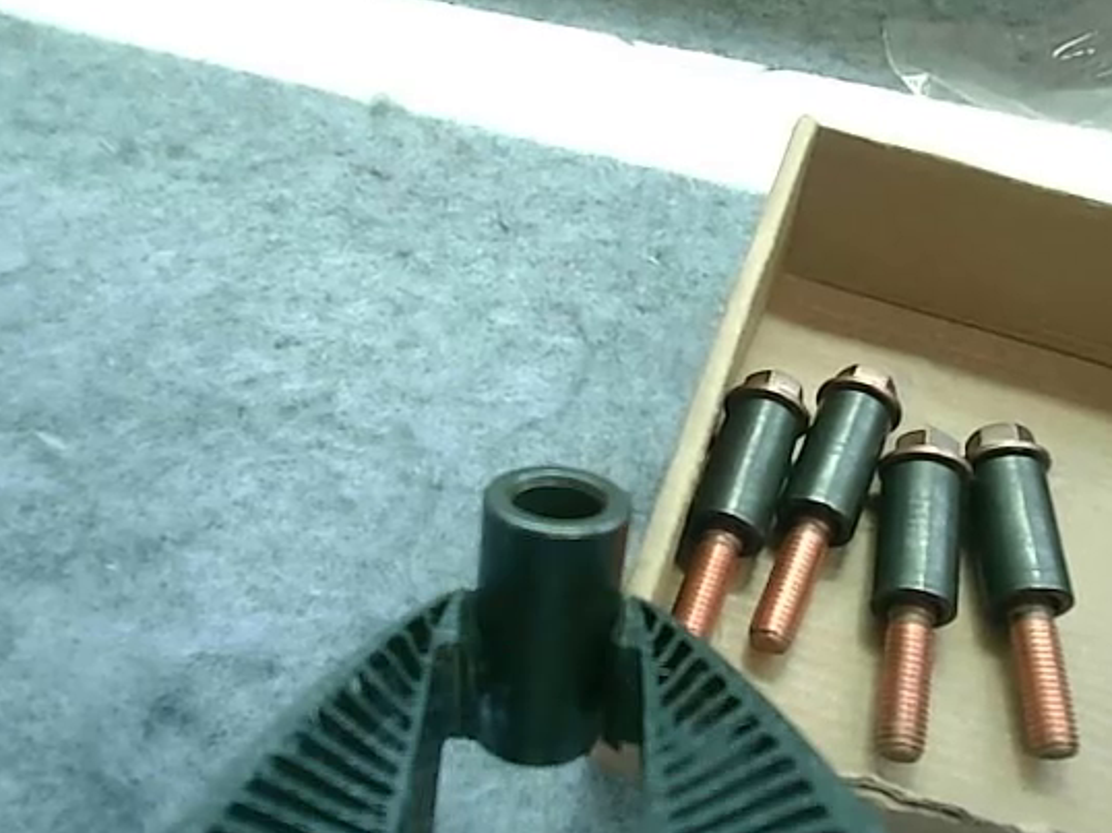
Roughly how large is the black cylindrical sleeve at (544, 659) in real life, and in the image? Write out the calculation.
Real size ≈ 3.9 cm
Opposite edges: (537, 766), (559, 467)
Size in the image = √((559 - 537)² + (766 - 467)²) = 300 px
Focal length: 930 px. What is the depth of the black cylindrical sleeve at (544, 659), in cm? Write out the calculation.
Depth = focal length × real size / size in the image = 930 × 3.9 / 300 = 12.1 cm
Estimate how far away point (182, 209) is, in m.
0.263
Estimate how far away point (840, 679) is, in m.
0.198
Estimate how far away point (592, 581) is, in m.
0.115
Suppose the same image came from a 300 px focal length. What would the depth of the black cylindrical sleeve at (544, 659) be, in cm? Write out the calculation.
Depth = focal length × real size / size in the image = 300 × 3.9 / 300 = 3.9 cm
